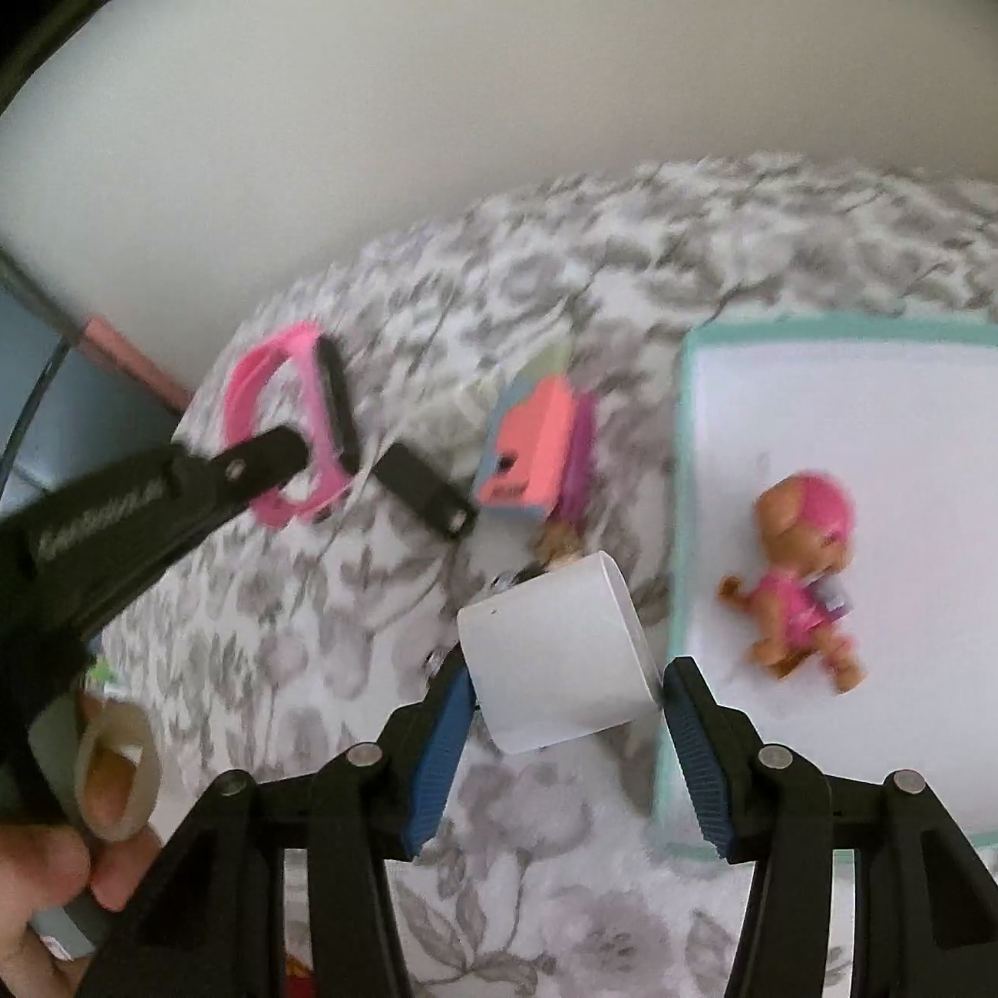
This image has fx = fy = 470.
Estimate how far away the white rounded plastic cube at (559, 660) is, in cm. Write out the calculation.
True size ≈ 4.0 cm
Endpoints: (531, 580), (585, 735)
Size in pixels = √((585 - 531)² + (735 - 580)²) = 164 px
Distance = focal length × true size / size in pixels = 470 × 4.0 / 164 = 11.5 cm
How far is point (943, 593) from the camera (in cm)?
14.7
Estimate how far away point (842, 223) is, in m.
0.238
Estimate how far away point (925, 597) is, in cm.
15.0
